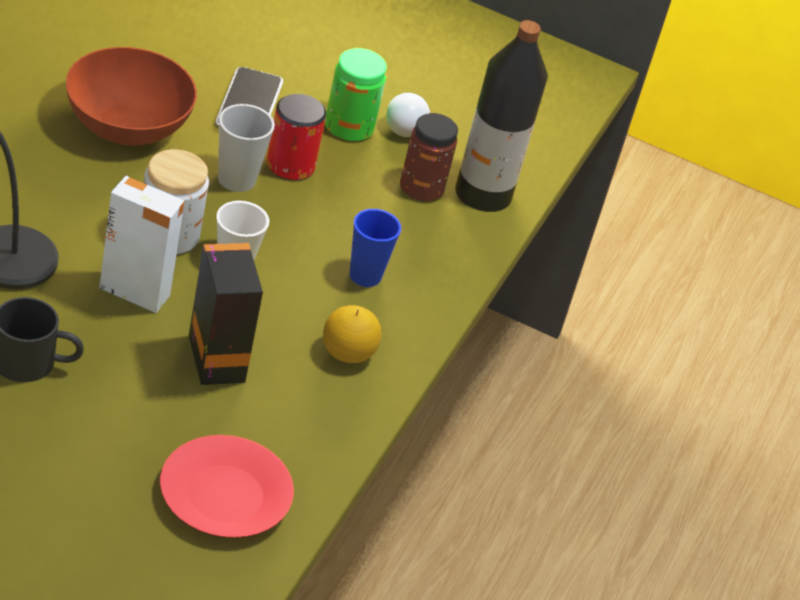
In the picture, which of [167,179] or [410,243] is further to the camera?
[410,243]

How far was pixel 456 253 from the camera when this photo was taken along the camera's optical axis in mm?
3107

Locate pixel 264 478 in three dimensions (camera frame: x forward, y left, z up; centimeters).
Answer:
(271.5, 17.2, -22.6)

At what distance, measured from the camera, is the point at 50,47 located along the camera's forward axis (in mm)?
3277

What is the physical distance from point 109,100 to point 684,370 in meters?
1.28

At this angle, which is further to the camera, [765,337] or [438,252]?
[765,337]

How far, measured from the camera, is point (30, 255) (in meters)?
2.91

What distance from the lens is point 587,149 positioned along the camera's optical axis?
334.4 centimetres

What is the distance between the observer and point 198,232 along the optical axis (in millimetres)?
2993

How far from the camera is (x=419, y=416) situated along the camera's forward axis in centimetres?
372.3

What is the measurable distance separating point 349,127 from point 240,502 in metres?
0.76

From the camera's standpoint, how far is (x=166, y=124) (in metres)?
3.09

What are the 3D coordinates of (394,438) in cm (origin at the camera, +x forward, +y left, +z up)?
(282.3, 0.7, -18.3)

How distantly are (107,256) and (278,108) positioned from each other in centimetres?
38.1

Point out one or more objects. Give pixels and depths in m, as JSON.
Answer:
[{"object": "bottle", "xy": [503, 123], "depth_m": 3.073}]

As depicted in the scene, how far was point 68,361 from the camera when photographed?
2.78 m

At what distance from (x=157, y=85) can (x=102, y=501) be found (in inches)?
31.63
